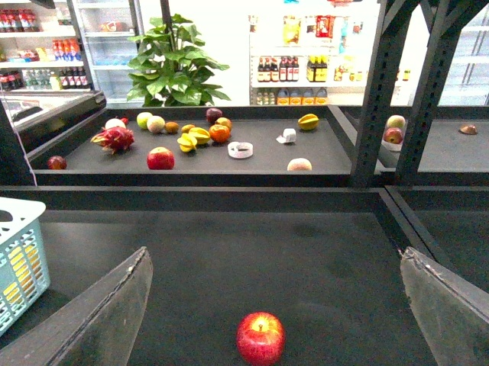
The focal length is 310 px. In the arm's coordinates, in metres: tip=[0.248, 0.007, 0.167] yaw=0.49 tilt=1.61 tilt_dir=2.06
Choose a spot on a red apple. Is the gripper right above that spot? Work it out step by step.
Red apple: pixel (260, 337)
Spot straight below the gripper: below the image
Error right in the image ≈ 0.003 m
Error up in the image ≈ 0.220 m
Image right, in the arm's axes = (cos(yaw), sin(yaw)) = (cos(0.49), sin(0.49)) = (0.882, 0.471)
Image up, in the arm's axes = (-sin(yaw), cos(yaw)) = (-0.471, 0.882)
Move = error right × image right + error up × image up = 0.003 × (0.882, 0.471) + 0.220 × (-0.471, 0.882) = (-0.101, 0.195) m
Goal = tip + move = (0.248, 0.007) + (-0.101, 0.195) = (0.147, 0.202) m
Length of the move = √((-0.101)² + 0.195²) = 0.220 m
Lined up (within 0.02 m)? 0.220 ≥ 0.02, so no
